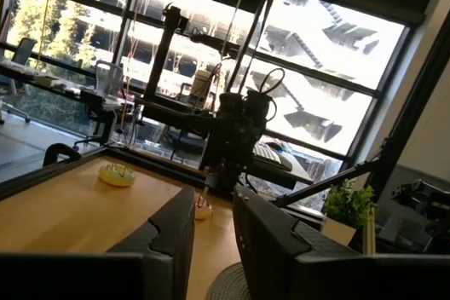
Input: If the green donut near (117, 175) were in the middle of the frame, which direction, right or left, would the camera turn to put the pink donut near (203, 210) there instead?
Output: right
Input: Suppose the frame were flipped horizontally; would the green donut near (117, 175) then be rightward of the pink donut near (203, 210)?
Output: yes
